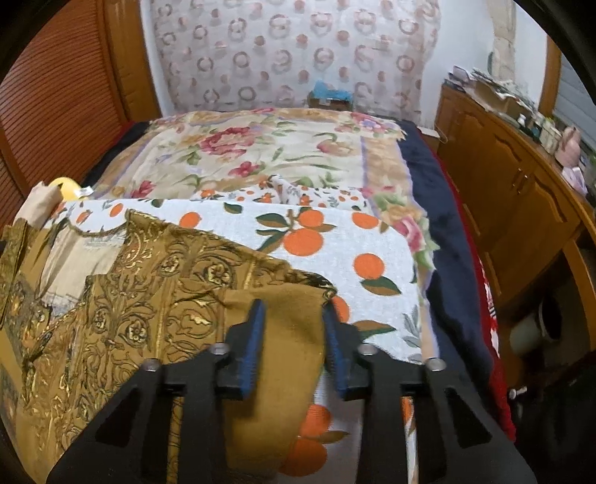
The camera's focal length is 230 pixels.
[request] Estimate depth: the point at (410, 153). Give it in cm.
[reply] Looks like 78.0 cm.
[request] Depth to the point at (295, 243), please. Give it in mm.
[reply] I'd say 161 mm.
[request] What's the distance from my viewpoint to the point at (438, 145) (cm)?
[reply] The camera is 147.6 cm from the point at (438, 145).
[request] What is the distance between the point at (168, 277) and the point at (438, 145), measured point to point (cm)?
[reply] They're about 204.9 cm apart.
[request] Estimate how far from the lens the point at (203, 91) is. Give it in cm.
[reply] I'd estimate 157.1 cm.
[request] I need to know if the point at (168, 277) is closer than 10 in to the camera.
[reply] Yes.
